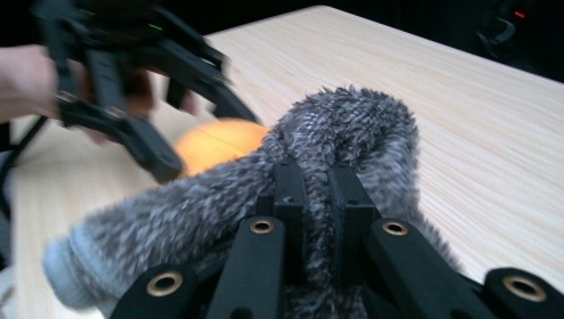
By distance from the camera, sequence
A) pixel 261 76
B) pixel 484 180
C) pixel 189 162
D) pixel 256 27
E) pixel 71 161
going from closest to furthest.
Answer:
pixel 189 162 → pixel 484 180 → pixel 71 161 → pixel 261 76 → pixel 256 27

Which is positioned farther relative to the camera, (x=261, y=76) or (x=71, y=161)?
(x=261, y=76)

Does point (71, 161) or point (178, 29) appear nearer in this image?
point (178, 29)

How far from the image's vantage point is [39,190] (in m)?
0.276

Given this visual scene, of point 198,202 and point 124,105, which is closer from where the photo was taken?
point 198,202

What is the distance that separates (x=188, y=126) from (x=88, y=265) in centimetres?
28.2

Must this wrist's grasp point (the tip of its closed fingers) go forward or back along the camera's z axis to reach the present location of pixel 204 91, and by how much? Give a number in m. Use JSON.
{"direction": "forward", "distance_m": 0.086}

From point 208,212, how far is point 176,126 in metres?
0.284

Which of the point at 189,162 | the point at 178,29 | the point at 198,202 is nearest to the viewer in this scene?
the point at 198,202

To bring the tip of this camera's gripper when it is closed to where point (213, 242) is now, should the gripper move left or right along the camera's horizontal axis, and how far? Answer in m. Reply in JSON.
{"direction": "left", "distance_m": 0.029}

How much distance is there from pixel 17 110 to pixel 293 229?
30.1 cm

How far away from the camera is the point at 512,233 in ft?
0.722

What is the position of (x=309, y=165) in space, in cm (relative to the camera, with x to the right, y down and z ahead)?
(0.9, 0.2, 9.4)

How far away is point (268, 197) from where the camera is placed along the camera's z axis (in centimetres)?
8.7

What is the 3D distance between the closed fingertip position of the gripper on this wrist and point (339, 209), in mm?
37

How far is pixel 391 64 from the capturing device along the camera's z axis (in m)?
0.435

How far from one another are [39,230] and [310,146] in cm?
26.6

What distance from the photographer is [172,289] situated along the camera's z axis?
55mm

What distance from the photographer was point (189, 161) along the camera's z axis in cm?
15.2

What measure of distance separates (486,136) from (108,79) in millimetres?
344

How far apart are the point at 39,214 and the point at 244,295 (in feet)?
0.961

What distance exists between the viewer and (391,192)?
0.306 ft

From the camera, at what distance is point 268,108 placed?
36.1cm

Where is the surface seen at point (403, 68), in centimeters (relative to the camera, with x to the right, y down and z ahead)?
(18.0, -13.4, 42.4)

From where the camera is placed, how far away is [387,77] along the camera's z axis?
40.4 cm

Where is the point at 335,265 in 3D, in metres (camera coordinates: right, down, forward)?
(0.015, 0.029, 0.080)

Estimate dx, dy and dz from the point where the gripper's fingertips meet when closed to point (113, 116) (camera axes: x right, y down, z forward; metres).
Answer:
(-0.094, -0.028, 0.034)
